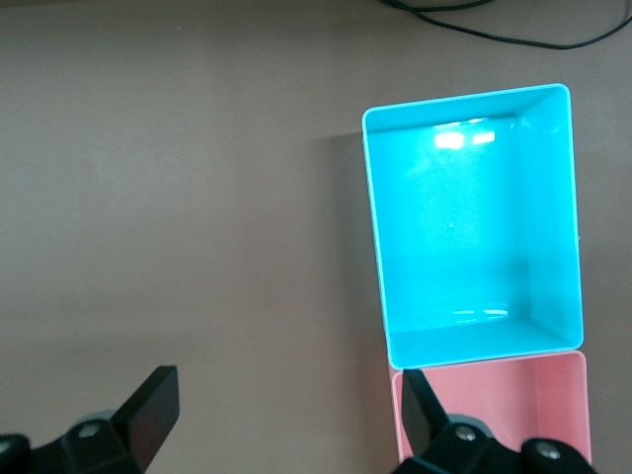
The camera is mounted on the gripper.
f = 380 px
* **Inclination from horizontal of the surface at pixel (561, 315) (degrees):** 87
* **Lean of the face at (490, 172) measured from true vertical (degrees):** 90
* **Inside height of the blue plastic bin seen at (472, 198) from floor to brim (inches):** 3.8
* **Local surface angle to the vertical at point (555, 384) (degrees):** 12
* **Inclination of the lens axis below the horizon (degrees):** 84
